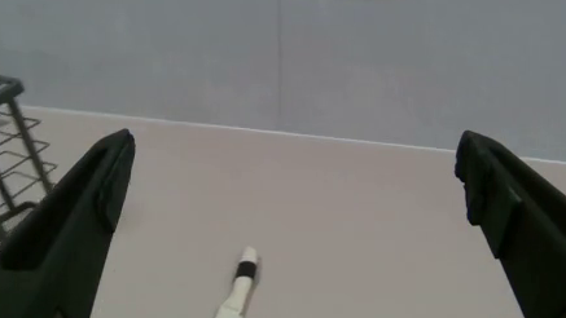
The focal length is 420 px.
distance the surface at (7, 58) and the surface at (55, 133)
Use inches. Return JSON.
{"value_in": 15.0}
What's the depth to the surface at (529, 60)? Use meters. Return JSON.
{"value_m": 0.680}
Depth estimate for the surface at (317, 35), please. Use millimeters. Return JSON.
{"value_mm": 745}
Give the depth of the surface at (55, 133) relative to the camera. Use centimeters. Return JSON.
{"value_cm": 73.8}
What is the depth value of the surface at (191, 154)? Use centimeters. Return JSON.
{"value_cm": 66.2}
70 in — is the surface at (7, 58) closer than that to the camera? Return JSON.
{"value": true}
